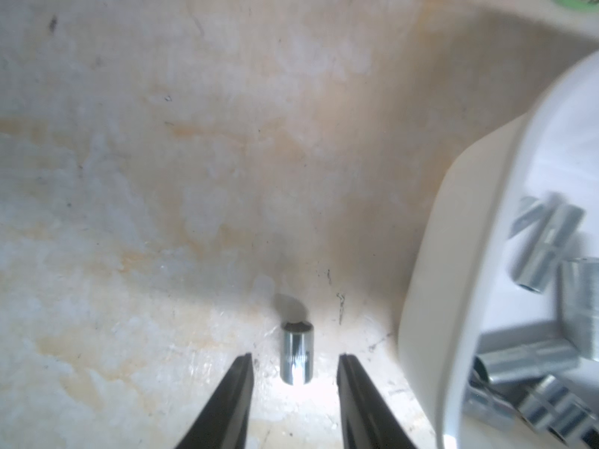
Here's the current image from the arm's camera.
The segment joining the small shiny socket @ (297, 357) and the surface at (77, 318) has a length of 123 mm.
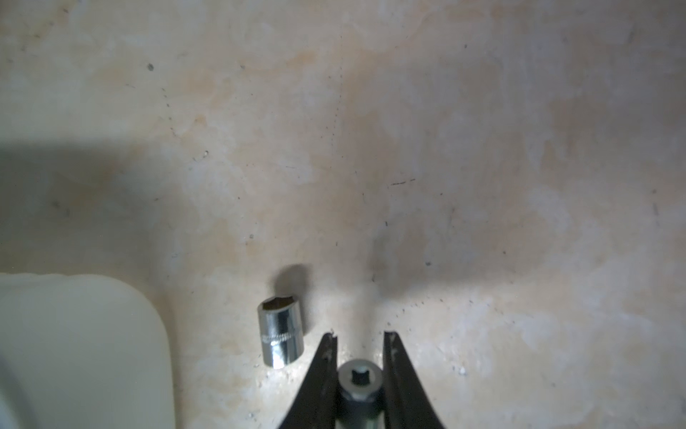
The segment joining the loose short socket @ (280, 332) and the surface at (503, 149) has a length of 138 mm.
